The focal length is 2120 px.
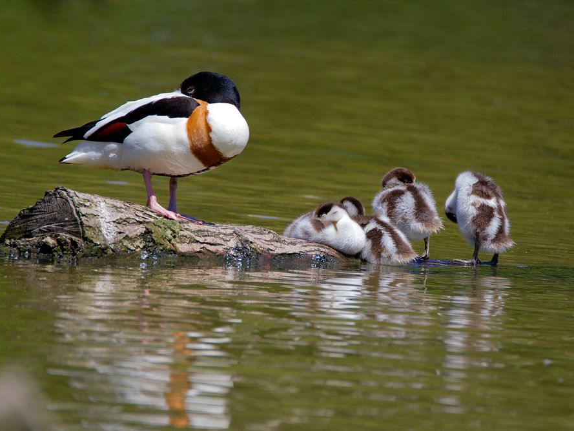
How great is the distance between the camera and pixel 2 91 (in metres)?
38.2

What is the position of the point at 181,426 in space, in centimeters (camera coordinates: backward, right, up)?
(-985, -49, -98)

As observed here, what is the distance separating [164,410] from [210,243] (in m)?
7.52

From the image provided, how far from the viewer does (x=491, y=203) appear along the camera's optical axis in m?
19.6

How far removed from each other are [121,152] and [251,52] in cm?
3527

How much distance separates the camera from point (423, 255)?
20.0 m

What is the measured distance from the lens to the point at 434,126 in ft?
129

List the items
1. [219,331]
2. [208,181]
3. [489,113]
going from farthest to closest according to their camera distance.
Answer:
[489,113]
[208,181]
[219,331]

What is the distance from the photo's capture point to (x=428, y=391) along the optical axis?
37.1 ft

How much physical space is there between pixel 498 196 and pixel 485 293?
3.20 meters

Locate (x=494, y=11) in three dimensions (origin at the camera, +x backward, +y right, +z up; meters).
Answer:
(-76.28, 7.46, 7.32)

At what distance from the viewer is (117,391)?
1057 centimetres

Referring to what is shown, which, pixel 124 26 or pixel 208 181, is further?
pixel 124 26

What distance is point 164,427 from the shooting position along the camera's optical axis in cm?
977

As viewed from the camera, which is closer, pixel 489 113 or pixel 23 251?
pixel 23 251

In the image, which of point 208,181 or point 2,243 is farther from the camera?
point 208,181

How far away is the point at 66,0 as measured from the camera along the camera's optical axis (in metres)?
57.2

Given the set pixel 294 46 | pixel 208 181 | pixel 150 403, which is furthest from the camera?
pixel 294 46

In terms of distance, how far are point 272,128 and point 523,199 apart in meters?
8.48

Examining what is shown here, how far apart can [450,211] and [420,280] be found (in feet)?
9.29

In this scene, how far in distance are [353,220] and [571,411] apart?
827cm

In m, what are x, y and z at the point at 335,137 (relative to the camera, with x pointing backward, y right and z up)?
(-36.00, 0.82, 1.32)

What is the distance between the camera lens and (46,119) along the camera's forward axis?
34176mm
